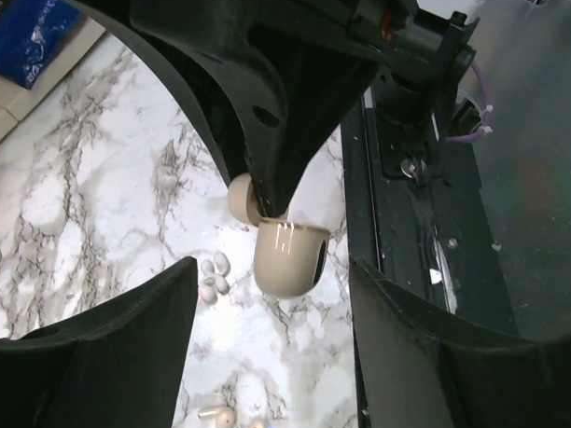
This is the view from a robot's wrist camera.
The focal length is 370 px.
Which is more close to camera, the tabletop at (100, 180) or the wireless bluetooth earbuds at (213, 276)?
the wireless bluetooth earbuds

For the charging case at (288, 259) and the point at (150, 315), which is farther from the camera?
the charging case at (288, 259)

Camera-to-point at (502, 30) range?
21.9 inches, roughly.

